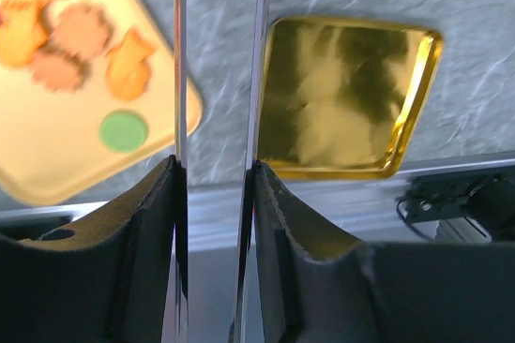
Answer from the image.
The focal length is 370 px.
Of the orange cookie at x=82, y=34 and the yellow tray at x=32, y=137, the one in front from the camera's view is the orange cookie.
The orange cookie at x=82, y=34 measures 0.042m across.
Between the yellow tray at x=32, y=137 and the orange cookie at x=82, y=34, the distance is 0.125m.
